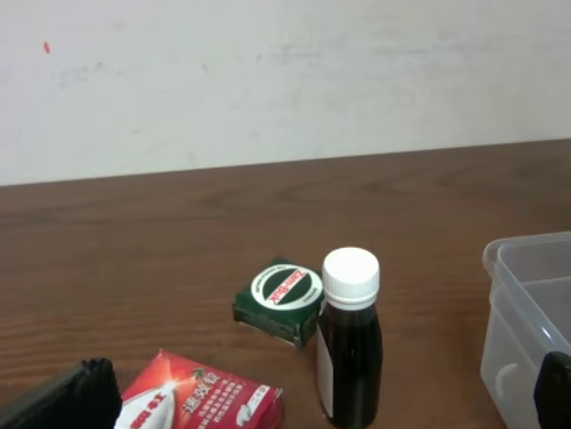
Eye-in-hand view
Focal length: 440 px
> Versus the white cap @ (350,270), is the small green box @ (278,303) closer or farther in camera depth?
Farther.
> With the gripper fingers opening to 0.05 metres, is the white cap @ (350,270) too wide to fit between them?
Nope.
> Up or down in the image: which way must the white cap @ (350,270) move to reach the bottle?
Down.
